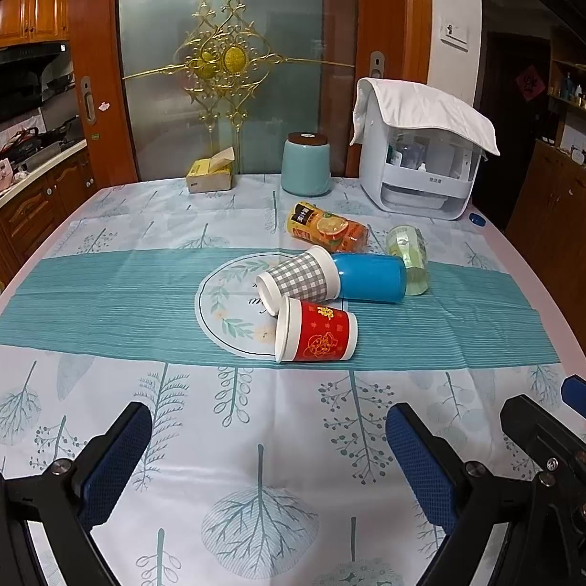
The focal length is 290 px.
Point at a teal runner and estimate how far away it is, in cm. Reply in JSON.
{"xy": [124, 305], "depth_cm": 38.5}
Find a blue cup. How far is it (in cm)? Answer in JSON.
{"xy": [369, 277], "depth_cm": 34.9}
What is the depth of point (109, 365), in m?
0.317
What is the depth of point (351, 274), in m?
0.350
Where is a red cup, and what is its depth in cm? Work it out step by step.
Pixel: (310, 330)
Edge pixels: (316, 361), (317, 304)
Size in the image = √((317 - 316)² + (361 - 304)²) = 57 px
Real size ≈ 5.7 cm
Depth = focal length × real size / size in the image = 290 × 5.7 / 57 = 29.0 cm
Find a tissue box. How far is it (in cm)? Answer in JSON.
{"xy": [212, 173], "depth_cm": 60.2}
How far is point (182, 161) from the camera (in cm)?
71.7
